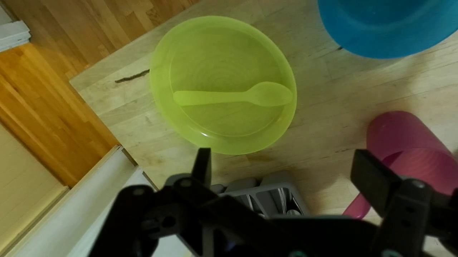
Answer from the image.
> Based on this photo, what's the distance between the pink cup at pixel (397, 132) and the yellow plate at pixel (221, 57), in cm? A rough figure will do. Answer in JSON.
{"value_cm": 20}
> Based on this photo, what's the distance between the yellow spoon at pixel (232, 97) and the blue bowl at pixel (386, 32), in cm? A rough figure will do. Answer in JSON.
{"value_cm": 17}
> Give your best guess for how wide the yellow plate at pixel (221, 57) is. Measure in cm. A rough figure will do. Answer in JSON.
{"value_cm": 18}
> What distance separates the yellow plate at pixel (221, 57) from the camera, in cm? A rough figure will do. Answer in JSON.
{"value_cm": 31}
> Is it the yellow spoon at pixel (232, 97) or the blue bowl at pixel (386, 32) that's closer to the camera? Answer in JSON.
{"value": "blue bowl"}
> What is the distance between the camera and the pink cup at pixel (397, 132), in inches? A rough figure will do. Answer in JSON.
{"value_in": 10}
